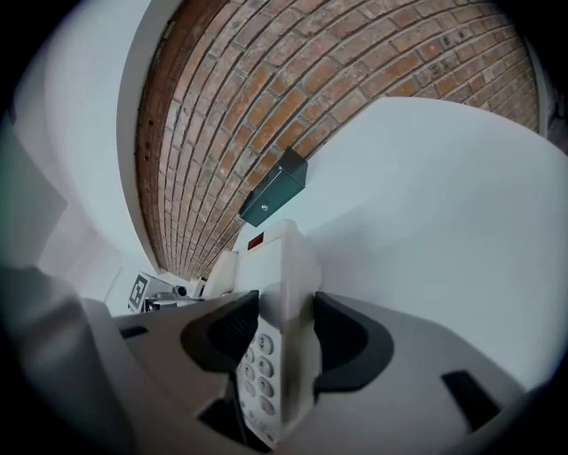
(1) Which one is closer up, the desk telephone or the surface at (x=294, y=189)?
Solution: The nearer one is the desk telephone.
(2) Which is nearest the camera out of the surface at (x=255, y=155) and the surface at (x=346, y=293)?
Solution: The surface at (x=346, y=293), I think.
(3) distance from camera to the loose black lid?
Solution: This photo doesn't show any loose black lid.
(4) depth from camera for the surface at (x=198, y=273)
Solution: Around 150 centimeters.
